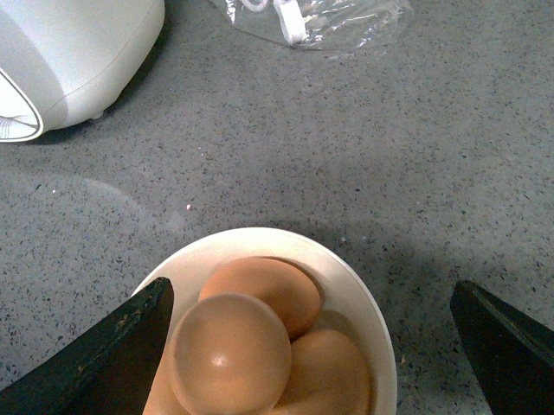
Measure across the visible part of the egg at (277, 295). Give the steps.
True span ≈ 5.2 cm
Edge pixels: (216, 269), (318, 313)
Apparent span = √((318 - 216)² + (313 - 269)²) = 111 px
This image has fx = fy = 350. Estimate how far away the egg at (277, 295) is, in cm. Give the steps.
Depth = focal length × true span / apparent span = 350 × 5.2 / 111 = 16.4 cm
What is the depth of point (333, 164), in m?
0.23
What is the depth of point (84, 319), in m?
0.21
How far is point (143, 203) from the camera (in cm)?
24.6
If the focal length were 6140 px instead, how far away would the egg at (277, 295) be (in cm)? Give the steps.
Depth = focal length × true span / apparent span = 6140 × 5.2 / 111 = 287.6 cm
